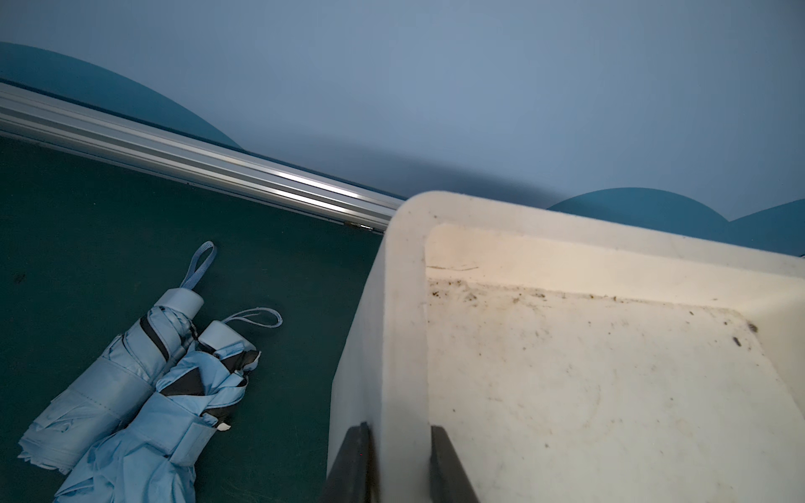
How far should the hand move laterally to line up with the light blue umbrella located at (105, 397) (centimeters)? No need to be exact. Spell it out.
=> Left: twenty-four centimetres
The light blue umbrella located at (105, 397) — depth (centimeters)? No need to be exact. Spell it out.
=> Twenty-three centimetres
